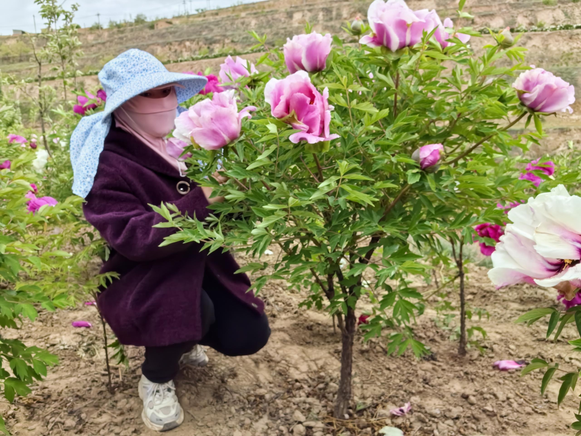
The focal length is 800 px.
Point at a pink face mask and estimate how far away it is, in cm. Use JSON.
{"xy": [150, 114], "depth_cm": 230.4}
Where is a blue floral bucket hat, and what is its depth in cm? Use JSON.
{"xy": [118, 92], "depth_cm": 225.4}
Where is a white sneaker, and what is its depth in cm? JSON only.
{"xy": [160, 405], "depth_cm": 229.3}
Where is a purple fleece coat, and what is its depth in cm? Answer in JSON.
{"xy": [139, 253], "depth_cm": 215.4}
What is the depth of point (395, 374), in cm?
253.5
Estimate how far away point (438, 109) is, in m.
1.960
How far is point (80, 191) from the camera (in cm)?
219.1
